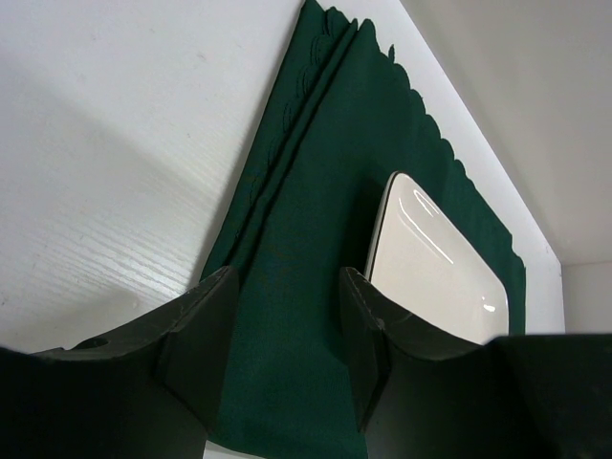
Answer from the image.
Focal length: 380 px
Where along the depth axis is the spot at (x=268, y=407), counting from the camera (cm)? 21 cm.
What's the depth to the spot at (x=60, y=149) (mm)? 164 mm.
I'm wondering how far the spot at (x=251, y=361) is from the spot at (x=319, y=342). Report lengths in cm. 6 cm.
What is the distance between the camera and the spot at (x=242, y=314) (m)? 0.20 m.
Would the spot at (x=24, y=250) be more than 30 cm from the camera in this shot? No.
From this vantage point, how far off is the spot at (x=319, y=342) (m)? 0.25 m.
